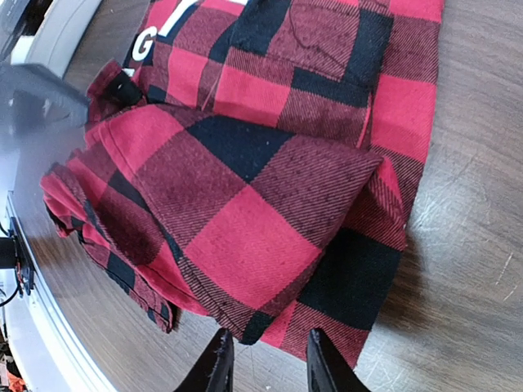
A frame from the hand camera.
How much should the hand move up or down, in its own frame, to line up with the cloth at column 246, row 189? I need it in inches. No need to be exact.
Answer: 2 up
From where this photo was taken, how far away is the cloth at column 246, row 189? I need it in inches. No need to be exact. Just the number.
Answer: 4
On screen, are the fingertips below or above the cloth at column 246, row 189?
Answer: below
